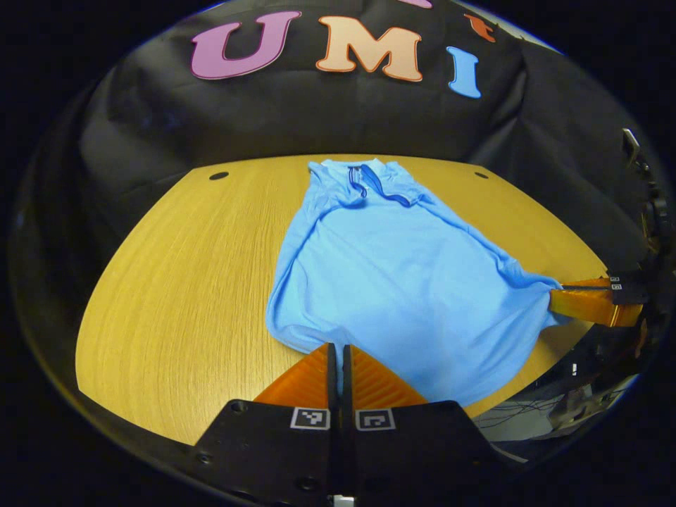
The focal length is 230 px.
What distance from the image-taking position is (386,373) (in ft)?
0.34

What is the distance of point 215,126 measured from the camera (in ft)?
1.61

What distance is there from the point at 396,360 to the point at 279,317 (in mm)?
114

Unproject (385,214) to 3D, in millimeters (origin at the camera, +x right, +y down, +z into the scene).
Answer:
(76, -72, 353)

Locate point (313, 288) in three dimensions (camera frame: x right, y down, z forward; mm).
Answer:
(-26, 42, 233)

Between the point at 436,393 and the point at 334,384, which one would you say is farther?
the point at 436,393

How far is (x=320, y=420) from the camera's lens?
0.06 m

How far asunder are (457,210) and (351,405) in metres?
0.43

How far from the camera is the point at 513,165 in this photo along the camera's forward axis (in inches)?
29.25

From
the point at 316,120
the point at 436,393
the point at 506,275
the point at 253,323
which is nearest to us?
the point at 436,393

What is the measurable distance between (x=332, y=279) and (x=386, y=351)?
0.10m

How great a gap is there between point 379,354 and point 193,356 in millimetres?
169

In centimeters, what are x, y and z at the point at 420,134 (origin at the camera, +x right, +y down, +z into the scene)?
(27.4, -46.2, 62.9)

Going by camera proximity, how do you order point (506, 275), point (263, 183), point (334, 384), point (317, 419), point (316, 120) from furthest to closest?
point (316, 120), point (263, 183), point (506, 275), point (334, 384), point (317, 419)

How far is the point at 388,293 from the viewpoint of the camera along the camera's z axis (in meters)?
0.22

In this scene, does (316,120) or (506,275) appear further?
(316,120)

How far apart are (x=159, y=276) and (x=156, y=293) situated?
34 millimetres

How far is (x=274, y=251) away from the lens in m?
0.28

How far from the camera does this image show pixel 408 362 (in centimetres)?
16.3

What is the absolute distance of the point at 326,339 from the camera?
6.87 inches

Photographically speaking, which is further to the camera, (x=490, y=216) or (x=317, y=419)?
(x=490, y=216)

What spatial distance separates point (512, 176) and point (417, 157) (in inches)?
22.64

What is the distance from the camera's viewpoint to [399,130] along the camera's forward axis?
0.61 meters
